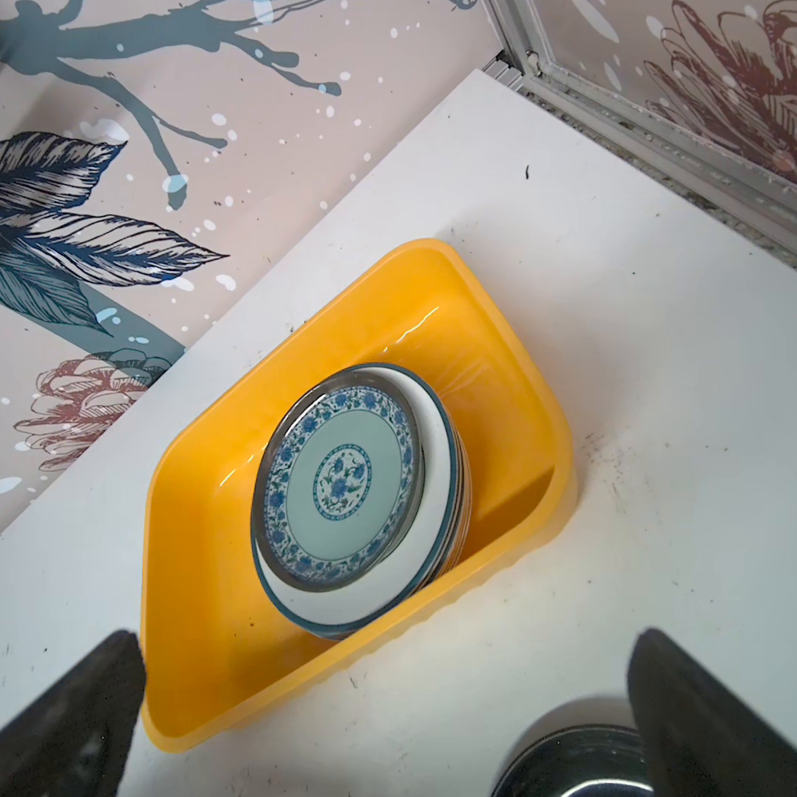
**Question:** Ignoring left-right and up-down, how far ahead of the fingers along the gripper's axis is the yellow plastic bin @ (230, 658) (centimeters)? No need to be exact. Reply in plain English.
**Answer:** Moving straight along its axis, the tool tip reaches the level of the yellow plastic bin @ (230, 658) after 21 centimeters.

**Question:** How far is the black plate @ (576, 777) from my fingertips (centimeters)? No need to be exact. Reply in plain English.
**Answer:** The black plate @ (576, 777) is located 22 centimeters from the end effector's fingertips.

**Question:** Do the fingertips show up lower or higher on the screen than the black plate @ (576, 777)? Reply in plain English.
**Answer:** The fingertips are higher in the picture.

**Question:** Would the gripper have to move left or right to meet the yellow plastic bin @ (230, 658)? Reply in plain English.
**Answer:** To center on the yellow plastic bin @ (230, 658), the arm must translate left.

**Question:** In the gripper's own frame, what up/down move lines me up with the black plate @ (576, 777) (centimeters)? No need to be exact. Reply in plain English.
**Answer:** The up/down offset of the black plate @ (576, 777) from the tool axis, in gripper coordinates, is 19 centimeters down.

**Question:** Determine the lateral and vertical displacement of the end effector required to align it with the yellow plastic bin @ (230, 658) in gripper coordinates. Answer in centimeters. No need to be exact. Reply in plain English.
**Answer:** Aligning the claw with the yellow plastic bin @ (230, 658) in the tool frame takes 13 centimeters left and 29 centimeters down.

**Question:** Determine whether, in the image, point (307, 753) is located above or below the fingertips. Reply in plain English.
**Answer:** Point (307, 753) appears below the fingertips in the image.

